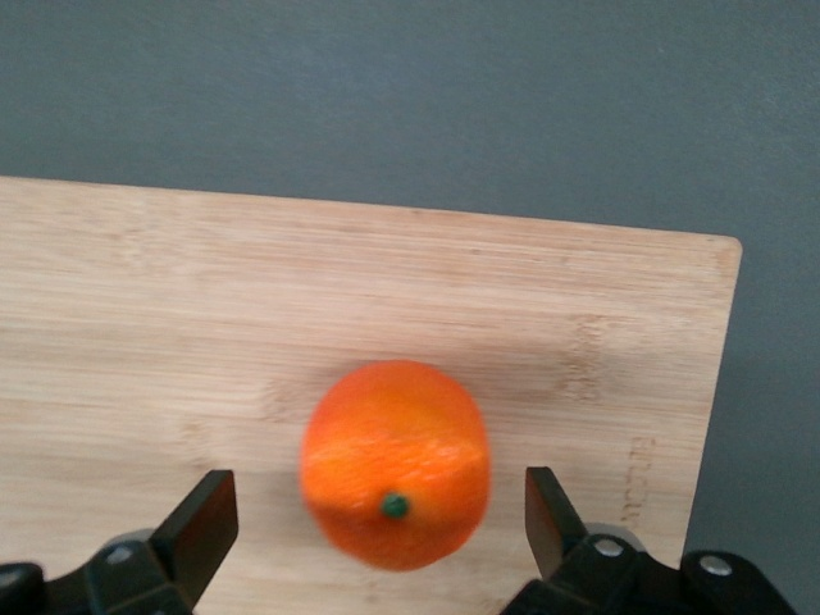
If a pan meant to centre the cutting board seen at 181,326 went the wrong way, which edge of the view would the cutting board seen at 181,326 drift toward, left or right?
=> Left.
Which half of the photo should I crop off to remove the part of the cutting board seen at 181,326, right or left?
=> Left.
